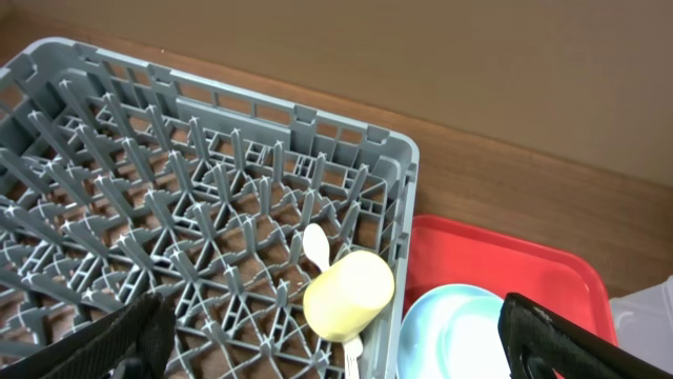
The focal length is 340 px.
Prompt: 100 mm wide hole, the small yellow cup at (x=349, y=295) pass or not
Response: yes

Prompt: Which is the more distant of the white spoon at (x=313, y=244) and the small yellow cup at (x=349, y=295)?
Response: the white spoon

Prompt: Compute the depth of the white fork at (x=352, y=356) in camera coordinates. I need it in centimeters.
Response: 36 cm

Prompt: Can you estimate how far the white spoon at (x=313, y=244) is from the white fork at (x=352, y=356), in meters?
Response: 0.13 m

